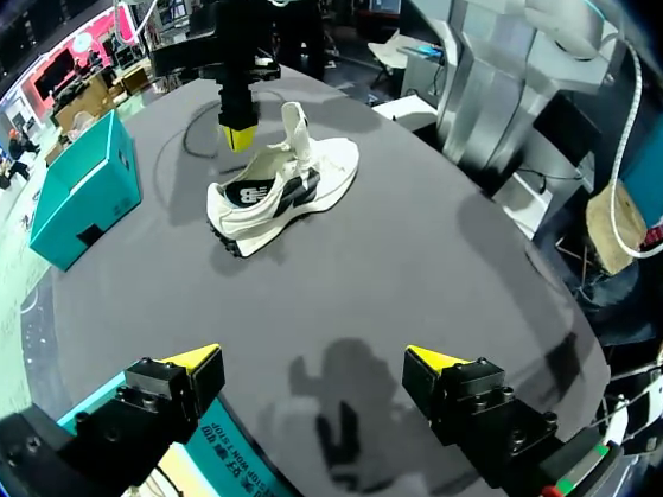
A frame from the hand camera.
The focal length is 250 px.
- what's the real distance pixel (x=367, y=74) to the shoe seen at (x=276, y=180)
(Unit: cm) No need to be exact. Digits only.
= 287
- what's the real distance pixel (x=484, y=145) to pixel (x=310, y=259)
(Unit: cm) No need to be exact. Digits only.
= 72
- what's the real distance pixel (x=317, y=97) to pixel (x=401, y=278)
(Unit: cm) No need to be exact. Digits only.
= 55
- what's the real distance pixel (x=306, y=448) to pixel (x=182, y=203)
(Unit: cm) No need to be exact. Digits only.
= 48
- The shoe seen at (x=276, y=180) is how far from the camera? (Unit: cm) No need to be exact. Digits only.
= 33
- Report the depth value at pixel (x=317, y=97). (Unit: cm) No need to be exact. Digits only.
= 62
